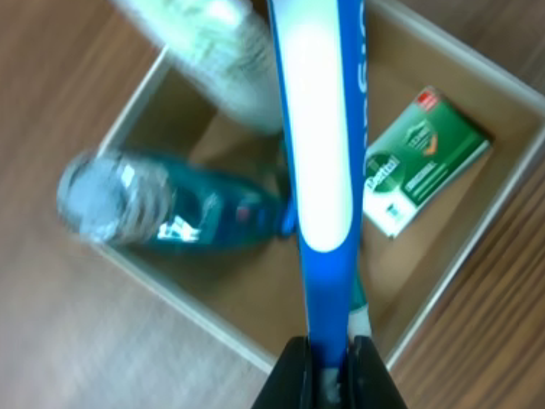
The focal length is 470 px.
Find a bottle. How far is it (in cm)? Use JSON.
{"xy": [136, 198], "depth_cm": 16.7}
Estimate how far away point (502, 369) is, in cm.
32.0
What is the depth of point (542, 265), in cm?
32.0
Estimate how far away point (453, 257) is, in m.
0.229
